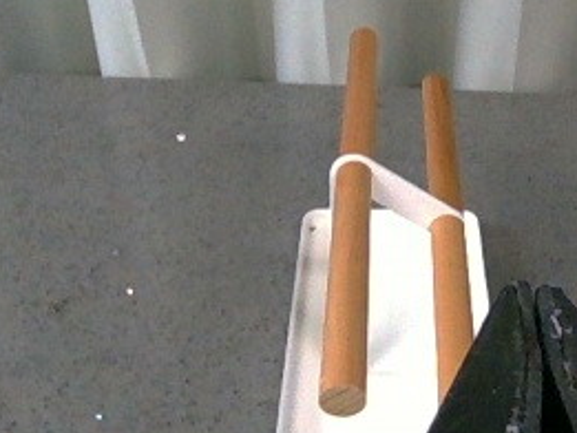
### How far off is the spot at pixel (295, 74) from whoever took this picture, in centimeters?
71.5 cm.

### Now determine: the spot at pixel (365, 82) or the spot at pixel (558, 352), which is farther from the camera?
The spot at pixel (365, 82).

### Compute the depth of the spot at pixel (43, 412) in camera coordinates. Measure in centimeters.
45.4 cm.

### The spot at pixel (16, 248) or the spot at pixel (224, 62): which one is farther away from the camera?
The spot at pixel (224, 62).

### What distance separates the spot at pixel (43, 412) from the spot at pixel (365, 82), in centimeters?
22.0 cm.

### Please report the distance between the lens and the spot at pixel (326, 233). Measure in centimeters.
54.0 cm.

